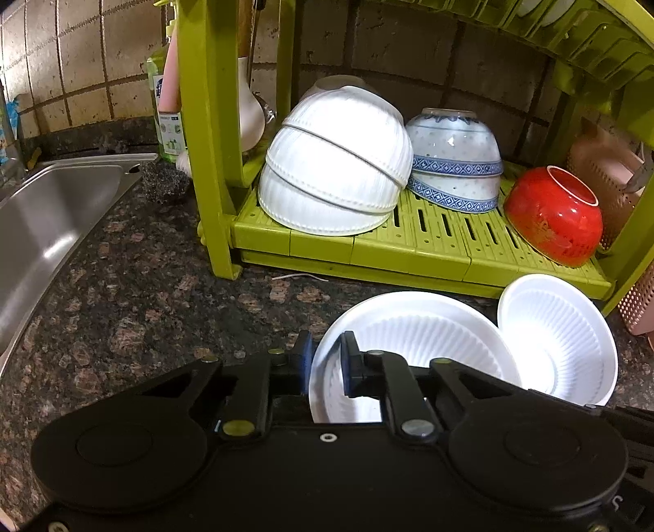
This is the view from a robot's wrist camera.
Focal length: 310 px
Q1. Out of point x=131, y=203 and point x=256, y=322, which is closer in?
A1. Closer: point x=256, y=322

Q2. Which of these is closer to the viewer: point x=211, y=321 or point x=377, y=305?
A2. Point x=377, y=305 is the nearer one.

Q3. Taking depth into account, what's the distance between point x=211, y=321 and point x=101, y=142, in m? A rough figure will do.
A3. Close to 0.49 metres.

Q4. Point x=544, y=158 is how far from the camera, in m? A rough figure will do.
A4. 0.38 metres.

